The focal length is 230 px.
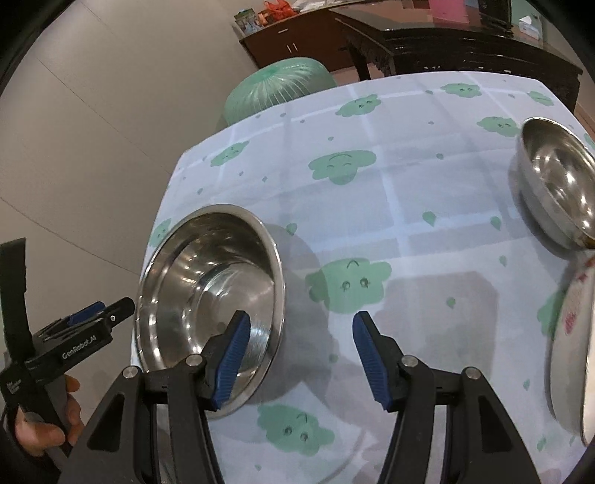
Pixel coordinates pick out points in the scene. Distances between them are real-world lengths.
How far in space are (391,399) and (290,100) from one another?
94.7cm

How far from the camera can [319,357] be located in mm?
160

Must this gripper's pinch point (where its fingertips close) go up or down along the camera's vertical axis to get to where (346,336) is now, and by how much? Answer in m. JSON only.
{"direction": "down", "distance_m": 0.023}

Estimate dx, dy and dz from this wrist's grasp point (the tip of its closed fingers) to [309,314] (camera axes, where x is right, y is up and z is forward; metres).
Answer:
(0.006, -0.010, 0.047)

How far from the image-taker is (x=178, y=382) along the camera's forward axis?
0.061 meters

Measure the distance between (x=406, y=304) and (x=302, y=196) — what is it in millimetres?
140

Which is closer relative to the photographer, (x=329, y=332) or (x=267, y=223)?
(x=329, y=332)

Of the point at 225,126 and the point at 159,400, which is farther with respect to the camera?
the point at 225,126

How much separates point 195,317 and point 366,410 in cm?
18.7

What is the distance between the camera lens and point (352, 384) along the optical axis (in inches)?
5.62

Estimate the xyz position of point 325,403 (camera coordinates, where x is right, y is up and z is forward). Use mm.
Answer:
(19, -110, 144)

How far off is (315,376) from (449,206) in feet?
0.572

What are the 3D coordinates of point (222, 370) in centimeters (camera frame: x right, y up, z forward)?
(-2.9, -4.3, 7.4)

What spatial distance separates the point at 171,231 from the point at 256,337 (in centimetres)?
13.0

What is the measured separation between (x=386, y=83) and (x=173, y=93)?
92.8cm

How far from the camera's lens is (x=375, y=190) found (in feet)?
0.633

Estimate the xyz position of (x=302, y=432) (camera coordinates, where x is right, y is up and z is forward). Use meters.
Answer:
(0.002, -0.138, 0.140)

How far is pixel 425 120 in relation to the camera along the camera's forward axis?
7.83 inches

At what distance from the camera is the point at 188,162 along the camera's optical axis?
1.211 feet

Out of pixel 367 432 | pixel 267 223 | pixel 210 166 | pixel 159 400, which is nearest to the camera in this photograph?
pixel 159 400

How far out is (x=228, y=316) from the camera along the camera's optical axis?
20.4 cm

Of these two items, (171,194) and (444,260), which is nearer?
(444,260)

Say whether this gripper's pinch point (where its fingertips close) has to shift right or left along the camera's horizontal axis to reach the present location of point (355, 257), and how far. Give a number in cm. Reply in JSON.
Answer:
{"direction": "right", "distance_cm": 4.3}

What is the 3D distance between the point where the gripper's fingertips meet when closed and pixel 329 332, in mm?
47

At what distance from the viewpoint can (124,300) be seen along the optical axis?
170 mm

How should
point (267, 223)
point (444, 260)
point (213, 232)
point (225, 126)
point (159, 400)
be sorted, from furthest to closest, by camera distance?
point (225, 126) → point (267, 223) → point (213, 232) → point (444, 260) → point (159, 400)

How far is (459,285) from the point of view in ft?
0.450
